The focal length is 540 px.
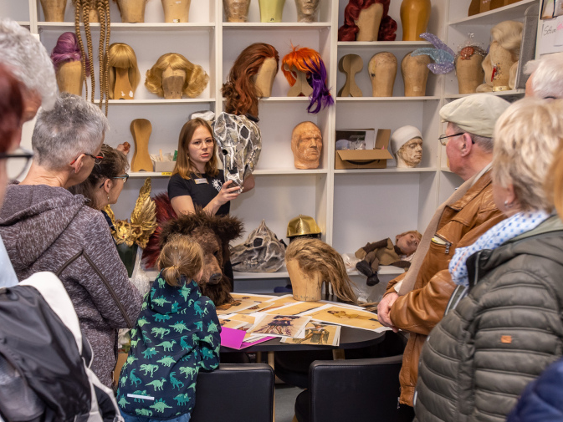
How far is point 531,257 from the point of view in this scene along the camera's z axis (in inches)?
45.2

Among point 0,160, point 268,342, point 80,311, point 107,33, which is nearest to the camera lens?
point 0,160

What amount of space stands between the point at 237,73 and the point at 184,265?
2217mm

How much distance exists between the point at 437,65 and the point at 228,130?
166 centimetres

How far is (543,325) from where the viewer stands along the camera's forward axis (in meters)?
1.10

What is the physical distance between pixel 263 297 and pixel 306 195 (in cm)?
172

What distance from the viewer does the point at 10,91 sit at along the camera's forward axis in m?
0.61

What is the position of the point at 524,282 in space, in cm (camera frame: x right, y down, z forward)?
(50, 15, 113)

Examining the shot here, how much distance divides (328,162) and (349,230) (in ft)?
2.49

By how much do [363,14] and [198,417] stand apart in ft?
9.77

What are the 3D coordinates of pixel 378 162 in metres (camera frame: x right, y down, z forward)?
(0.71, -0.35, 3.99)

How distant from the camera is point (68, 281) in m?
1.50

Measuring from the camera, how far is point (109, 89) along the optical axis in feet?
12.0

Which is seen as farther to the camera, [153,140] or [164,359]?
[153,140]

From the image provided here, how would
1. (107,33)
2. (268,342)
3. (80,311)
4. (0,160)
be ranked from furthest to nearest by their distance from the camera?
(107,33)
(268,342)
(80,311)
(0,160)

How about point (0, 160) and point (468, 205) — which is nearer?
point (0, 160)

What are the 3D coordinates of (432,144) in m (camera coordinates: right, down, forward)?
(1.14, -0.50, 4.12)

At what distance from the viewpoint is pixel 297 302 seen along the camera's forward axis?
8.38 ft

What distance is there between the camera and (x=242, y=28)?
3.91 m

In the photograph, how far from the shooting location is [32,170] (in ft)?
5.36

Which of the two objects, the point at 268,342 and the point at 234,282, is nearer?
the point at 268,342

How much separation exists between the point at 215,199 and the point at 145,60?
1406 millimetres

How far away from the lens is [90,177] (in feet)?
7.21
